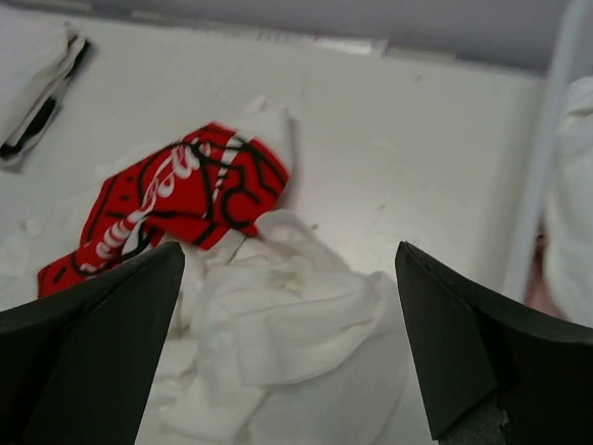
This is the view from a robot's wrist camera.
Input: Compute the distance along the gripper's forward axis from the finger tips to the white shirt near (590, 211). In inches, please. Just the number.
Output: 3.5
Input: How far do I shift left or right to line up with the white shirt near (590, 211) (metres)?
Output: 0.201 right
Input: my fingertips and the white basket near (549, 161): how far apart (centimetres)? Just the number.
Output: 25.2
